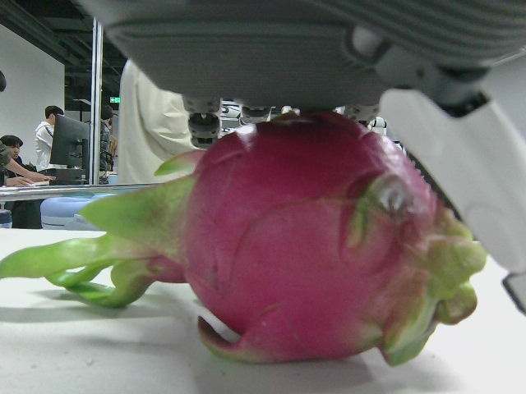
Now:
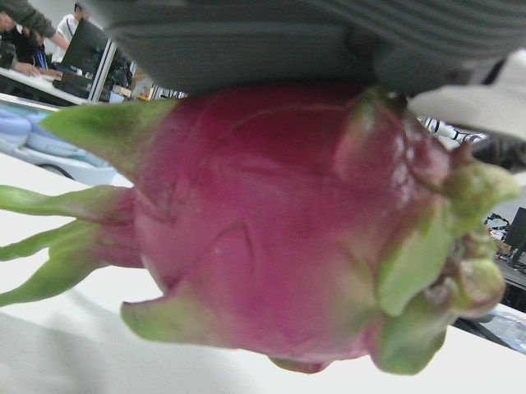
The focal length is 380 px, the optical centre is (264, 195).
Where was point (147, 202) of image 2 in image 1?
moved
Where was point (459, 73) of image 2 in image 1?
on the gripper
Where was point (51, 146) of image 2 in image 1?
hidden
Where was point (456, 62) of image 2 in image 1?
on the gripper
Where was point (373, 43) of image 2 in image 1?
on the gripper
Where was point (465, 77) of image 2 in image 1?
on the gripper
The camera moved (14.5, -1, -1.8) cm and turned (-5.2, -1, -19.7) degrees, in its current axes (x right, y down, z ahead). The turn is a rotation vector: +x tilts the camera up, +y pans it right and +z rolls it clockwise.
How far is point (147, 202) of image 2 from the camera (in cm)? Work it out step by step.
In image 1: it moved, so can't triangulate
Estimated depth ≈ 10.8 cm
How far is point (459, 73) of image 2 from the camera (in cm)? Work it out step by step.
In image 1: it moves with the camera, so can't triangulate
Estimated depth ≈ 8.3 cm
